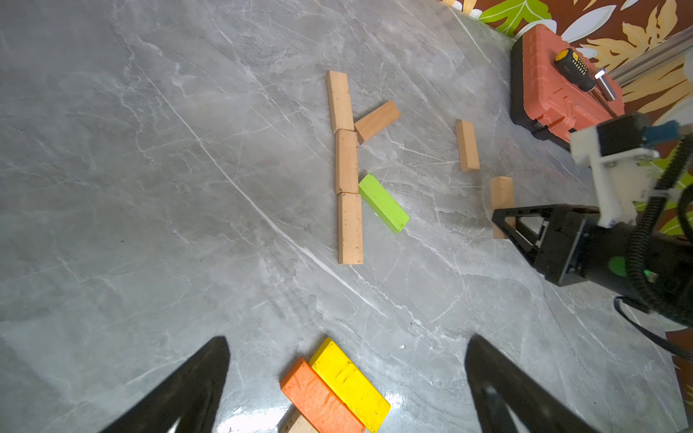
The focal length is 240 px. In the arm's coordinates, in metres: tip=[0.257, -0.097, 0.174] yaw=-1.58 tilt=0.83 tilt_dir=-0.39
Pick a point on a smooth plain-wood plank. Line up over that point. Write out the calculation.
Smooth plain-wood plank: at (376, 121)
Going straight down, the gripper lands at: (283, 313)
Gap right in the picture ≈ 0.102 m
Gap up in the picture ≈ 0.220 m
Picture right, in the arm's axes = (cos(yaw), sin(yaw)) = (cos(-1.58), sin(-1.58)) = (-0.009, -1.000)
Picture up, in the arm's axes = (-sin(yaw), cos(yaw)) = (1.000, -0.009)
Move = gap right × picture right + gap up × picture up = 0.102 × (-0.009, -1.000) + 0.220 × (1.000, -0.009) = (0.219, -0.104) m
Goal = tip + move = (0.257, -0.097) + (0.219, -0.104) = (0.476, -0.201) m
Length of the move = √(0.219² + (-0.104)²) = 0.242 m
Lined up to begin with (within 0.02 m)? 0.242 ≥ 0.02, so no
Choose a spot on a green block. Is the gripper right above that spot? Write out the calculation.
Green block: at (379, 199)
Going straight down, the gripper lands at: (283, 313)
Gap right in the picture ≈ 0.104 m
Gap up in the picture ≈ 0.120 m
Picture right, in the arm's axes = (cos(yaw), sin(yaw)) = (cos(-1.58), sin(-1.58)) = (-0.009, -1.000)
Picture up, in the arm's axes = (-sin(yaw), cos(yaw)) = (1.000, -0.009)
Move = gap right × picture right + gap up × picture up = 0.104 × (-0.009, -1.000) + 0.120 × (1.000, -0.009) = (0.119, -0.105) m
Goal = tip + move = (0.257, -0.097) + (0.119, -0.105) = (0.376, -0.202) m
Length of the move = √(0.119² + (-0.105)²) = 0.159 m
Lined up (within 0.02 m)? 0.159 ≥ 0.02, so no
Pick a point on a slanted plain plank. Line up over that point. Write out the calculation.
Slanted plain plank: at (501, 184)
Going straight down, the gripper lands at: (283, 313)
Gap right in the picture ≈ 0.263 m
Gap up in the picture ≈ 0.145 m
Picture right, in the arm's axes = (cos(yaw), sin(yaw)) = (cos(-1.58), sin(-1.58)) = (-0.009, -1.000)
Picture up, in the arm's axes = (-sin(yaw), cos(yaw)) = (1.000, -0.009)
Move = gap right × picture right + gap up × picture up = 0.263 × (-0.009, -1.000) + 0.145 × (1.000, -0.009) = (0.143, -0.264) m
Goal = tip + move = (0.257, -0.097) + (0.143, -0.264) = (0.400, -0.361) m
Length of the move = √(0.143² + (-0.264)²) = 0.300 m
Lined up to begin with (within 0.02 m)? 0.300 ≥ 0.02, so no
